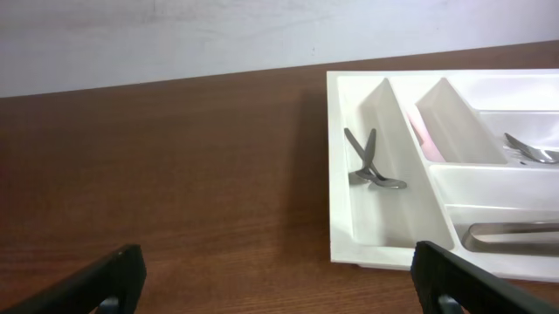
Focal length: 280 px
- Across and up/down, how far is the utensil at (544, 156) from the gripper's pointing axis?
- Aligning the claw with the utensil at (544, 156) in the gripper's frame takes 0.320 m to the right and 0.076 m down.
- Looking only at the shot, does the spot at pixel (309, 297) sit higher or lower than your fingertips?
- In the shot, the spot at pixel (309, 297) appears lower than the fingertips.
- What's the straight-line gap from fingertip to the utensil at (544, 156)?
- About 0.405 m straight-line.
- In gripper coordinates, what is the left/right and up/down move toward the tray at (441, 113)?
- The alignment correction needed for the tray at (441, 113) in gripper coordinates is 0.232 m to the right and 0.050 m down.
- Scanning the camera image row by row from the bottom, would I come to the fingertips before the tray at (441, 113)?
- Yes.
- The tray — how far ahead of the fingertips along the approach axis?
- 0.322 m or so.
